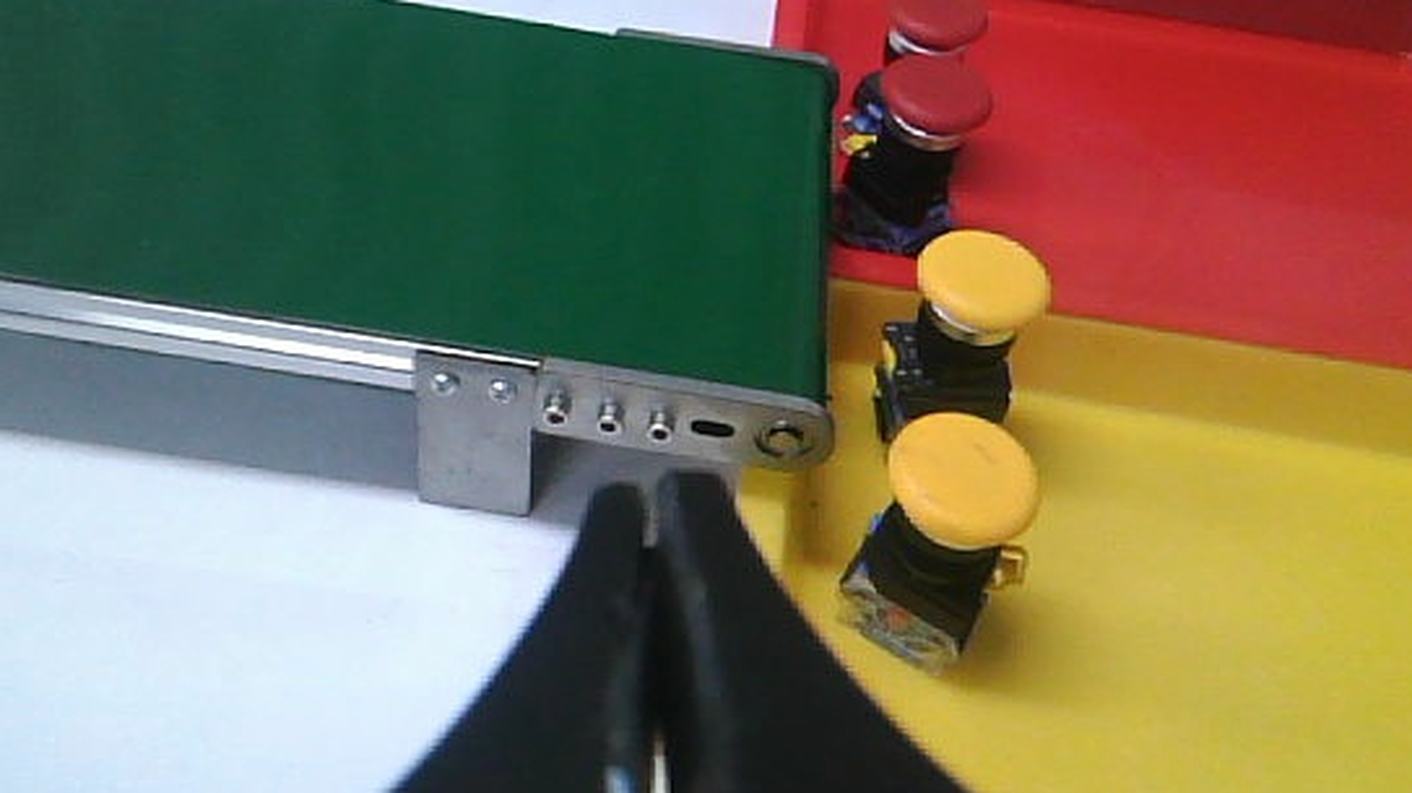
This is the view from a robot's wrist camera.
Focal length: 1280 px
[request] With x increasing rightward, is the step dx from the image centre to the yellow tray at (1233,674) positive?
[reply] Yes
[request] If this image were split down the middle into two tiles, which tile would lack the red button at (937,14), left or right?
[reply] Left
[request] If the robot was trying to centre the yellow button at (960,479), did its aim overshoot to the left?
[reply] Yes
